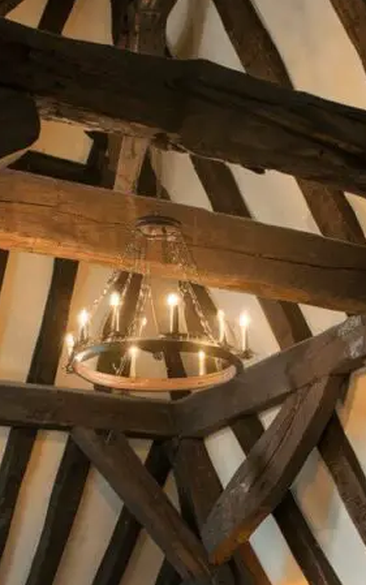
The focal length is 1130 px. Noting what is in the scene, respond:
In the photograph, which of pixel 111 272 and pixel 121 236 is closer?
pixel 121 236

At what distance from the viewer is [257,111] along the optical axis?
3402 millimetres

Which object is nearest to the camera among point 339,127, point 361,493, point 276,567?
point 339,127

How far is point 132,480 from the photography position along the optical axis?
6576 mm

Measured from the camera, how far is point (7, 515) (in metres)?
6.72

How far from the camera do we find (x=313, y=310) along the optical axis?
586cm

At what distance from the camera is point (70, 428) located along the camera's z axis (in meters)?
6.51

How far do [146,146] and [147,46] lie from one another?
0.47 metres

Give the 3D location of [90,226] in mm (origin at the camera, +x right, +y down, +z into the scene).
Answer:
(-375, -265, 4673)

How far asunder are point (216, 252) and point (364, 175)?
4.55 feet

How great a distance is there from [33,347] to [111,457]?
785mm

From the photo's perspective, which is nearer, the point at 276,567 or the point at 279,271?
the point at 279,271

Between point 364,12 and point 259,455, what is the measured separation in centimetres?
237

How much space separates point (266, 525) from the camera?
6.68m

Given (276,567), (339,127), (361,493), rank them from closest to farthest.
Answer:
1. (339,127)
2. (361,493)
3. (276,567)

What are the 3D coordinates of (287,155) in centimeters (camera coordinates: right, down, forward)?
(31, -41, 346)

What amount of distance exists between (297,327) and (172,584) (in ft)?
8.21

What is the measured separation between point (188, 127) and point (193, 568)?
3.91m

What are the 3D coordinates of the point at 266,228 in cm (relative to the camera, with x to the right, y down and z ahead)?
(37, -28, 504)

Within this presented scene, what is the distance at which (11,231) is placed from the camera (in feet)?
14.7

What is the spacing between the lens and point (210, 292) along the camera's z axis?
260 inches

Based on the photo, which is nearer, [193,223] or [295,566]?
[193,223]

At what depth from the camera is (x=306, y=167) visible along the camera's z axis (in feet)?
11.6
